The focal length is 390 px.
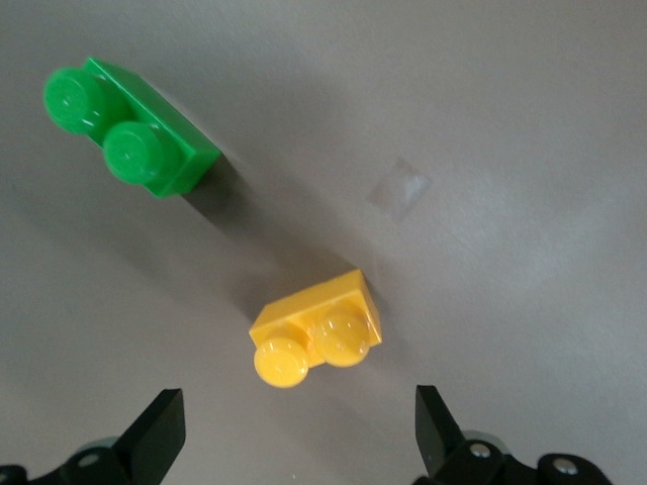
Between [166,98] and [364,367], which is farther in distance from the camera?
[364,367]

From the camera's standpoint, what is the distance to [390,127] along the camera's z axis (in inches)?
8.36

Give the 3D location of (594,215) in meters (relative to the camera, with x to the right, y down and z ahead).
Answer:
(0.149, -0.017, 0.216)

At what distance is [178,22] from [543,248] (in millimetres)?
236

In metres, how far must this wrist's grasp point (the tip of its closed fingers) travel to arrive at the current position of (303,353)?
0.029

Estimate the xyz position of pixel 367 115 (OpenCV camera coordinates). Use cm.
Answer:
(2.2, -7.1, 21.2)

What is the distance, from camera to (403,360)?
0.242 metres

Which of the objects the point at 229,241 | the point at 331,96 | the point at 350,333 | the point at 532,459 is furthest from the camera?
the point at 532,459

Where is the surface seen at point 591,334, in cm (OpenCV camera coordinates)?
(15.8, 5.3, 23.1)

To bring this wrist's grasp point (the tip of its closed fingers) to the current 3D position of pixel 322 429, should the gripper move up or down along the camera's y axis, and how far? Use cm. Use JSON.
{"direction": "down", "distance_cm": 5.8}

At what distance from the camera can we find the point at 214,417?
0.259 m

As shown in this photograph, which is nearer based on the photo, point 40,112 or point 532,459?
point 40,112

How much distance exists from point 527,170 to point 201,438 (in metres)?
0.264

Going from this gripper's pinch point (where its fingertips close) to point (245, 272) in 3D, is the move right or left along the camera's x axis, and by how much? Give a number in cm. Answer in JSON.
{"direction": "left", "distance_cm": 3.9}

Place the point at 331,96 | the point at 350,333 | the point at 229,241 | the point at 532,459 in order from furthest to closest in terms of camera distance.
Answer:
the point at 532,459 > the point at 229,241 > the point at 331,96 > the point at 350,333

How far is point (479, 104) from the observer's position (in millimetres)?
207

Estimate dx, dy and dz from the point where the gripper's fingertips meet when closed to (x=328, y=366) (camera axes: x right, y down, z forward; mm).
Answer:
(11, 13, 82)

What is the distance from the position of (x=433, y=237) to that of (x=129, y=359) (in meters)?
0.207

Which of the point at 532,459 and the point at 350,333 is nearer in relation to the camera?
the point at 350,333

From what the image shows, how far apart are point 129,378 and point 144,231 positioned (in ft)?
0.330

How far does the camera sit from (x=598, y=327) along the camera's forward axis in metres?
0.230

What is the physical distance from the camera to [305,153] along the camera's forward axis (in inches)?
8.59

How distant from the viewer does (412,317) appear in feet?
0.774

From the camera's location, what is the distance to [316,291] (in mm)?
223

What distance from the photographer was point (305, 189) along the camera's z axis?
223 millimetres

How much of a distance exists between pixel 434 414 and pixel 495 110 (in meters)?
0.160

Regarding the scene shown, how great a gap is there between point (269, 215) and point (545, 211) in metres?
0.156
